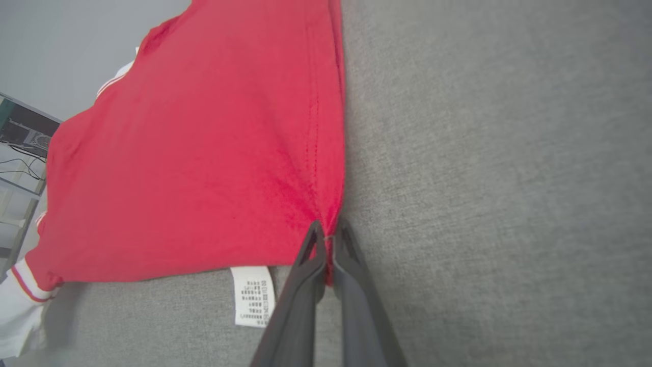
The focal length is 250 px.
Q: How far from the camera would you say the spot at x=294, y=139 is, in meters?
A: The camera is 0.126 meters from the spot at x=294, y=139.
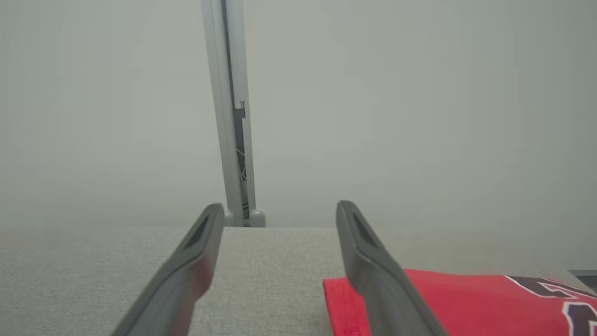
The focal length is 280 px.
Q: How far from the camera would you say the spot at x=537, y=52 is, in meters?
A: The camera is 0.549 meters from the spot at x=537, y=52.
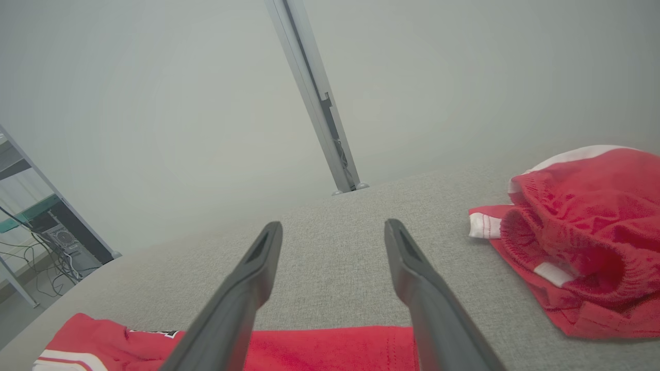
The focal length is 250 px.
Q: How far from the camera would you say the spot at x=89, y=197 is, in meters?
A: The camera is 0.876 meters from the spot at x=89, y=197.
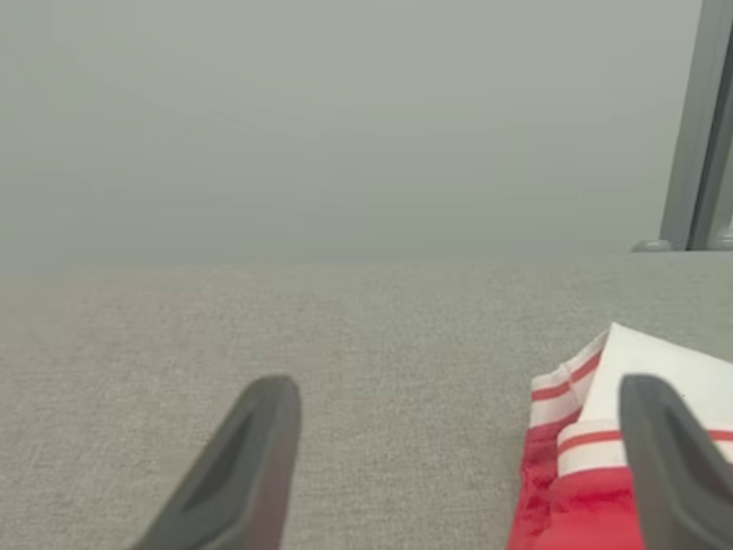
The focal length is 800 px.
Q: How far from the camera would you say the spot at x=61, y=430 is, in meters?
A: The camera is 0.299 meters from the spot at x=61, y=430.
